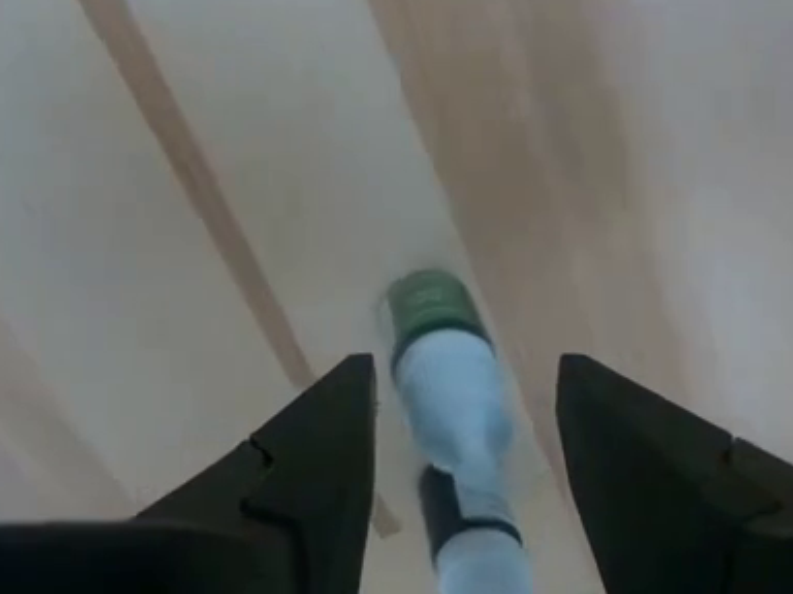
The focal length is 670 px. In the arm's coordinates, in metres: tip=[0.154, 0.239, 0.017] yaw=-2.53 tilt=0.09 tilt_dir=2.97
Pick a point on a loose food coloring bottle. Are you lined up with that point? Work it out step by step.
Loose food coloring bottle: at (442, 376)
Spot straight below the gripper: (464, 364)
Error right in the picture ≈ -0.003 m
Error up in the picture ≈ -0.001 m
Picture right, in the arm's axes = (cos(yaw), sin(yaw)) = (cos(-2.53), sin(-2.53)) = (-0.819, -0.574)
Picture up, in the arm's axes = (-sin(yaw), cos(yaw)) = (0.574, -0.819)
Move = error right × picture right + error up × picture up = -0.003 × (-0.819, -0.574) + (-0.001) × (0.574, -0.819) = (0.002, 0.003) m
Goal = tip + move = (0.154, 0.239) + (0.002, 0.003) = (0.156, 0.242) m
Distance to move = √(0.002² + 0.003²) = 0.004 m
Lined up (within 0.02 m)? 0.004 < 0.02, so yes
